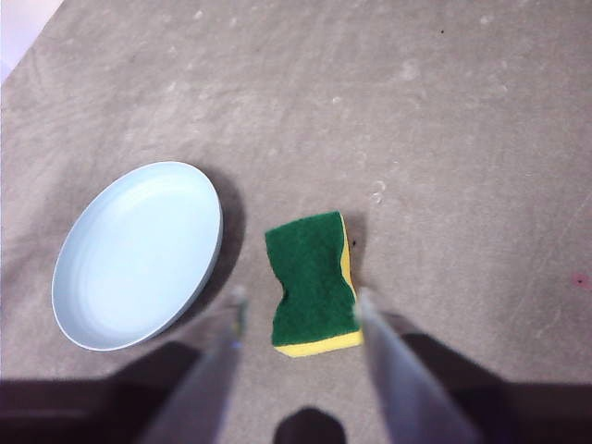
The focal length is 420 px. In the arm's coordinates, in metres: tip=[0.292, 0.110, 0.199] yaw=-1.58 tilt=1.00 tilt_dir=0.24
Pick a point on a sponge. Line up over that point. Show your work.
Sponge: pixel (315, 323)
Where the gripper would land: (397, 406)
Offset right in the picture: about -0.044 m
Offset up in the picture: about 0.050 m
Picture right, in the arm's axes = (cos(yaw), sin(yaw)) = (cos(-1.58), sin(-1.58)) = (-0.009, -1.000)
Picture up, in the arm's axes = (-sin(yaw), cos(yaw)) = (1.000, -0.009)
Move = offset right * picture right + offset up * picture up = -0.044 * (-0.009, -1.000) + 0.050 * (1.000, -0.009) = (0.050, 0.044) m
Goal = tip + move = (0.292, 0.110) + (0.050, 0.044) = (0.342, 0.154) m
Length of the move = sqrt(0.050^2 + 0.044^2) = 0.067 m
Lined up before the move (within 0.02 m)? 0.067 >= 0.02, so no
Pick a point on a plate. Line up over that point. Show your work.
Plate: pixel (136, 259)
Where the gripper would land: (397, 406)
Offset right in the picture: about -0.246 m
Offset up in the picture: about 0.150 m
Picture right, in the arm's axes = (cos(yaw), sin(yaw)) = (cos(-1.58), sin(-1.58)) = (-0.009, -1.000)
Picture up, in the arm's axes = (-sin(yaw), cos(yaw)) = (1.000, -0.009)
Move = offset right * picture right + offset up * picture up = -0.246 * (-0.009, -1.000) + 0.150 * (1.000, -0.009) = (0.152, 0.245) m
Goal = tip + move = (0.292, 0.110) + (0.152, 0.245) = (0.444, 0.355) m
Length of the move = sqrt(0.152^2 + 0.245^2) = 0.288 m
Lined up before the move (within 0.02 m)? 0.288 >= 0.02, so no
